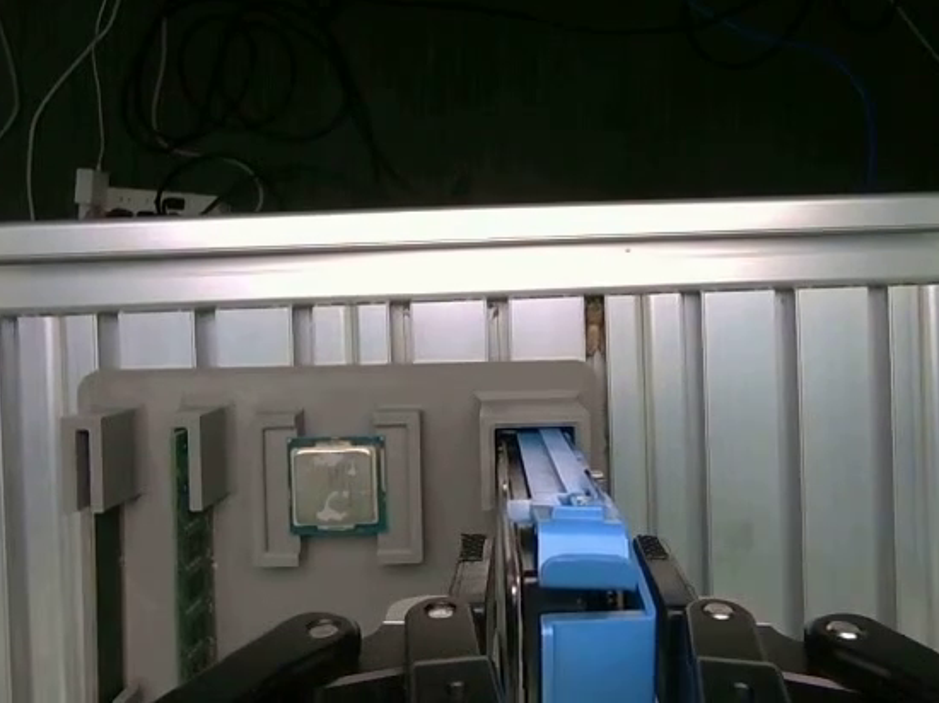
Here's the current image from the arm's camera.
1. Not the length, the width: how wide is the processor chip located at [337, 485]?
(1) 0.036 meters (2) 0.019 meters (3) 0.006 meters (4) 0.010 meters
(1)
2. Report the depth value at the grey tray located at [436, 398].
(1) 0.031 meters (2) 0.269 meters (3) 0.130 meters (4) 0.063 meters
(2)
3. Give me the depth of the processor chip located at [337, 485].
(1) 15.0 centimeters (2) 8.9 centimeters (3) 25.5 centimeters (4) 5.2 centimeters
(3)
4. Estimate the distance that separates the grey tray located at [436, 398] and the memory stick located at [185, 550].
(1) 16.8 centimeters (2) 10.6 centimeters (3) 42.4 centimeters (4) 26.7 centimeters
(2)
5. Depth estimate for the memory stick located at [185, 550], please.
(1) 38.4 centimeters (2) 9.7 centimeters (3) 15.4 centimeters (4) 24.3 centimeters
(4)
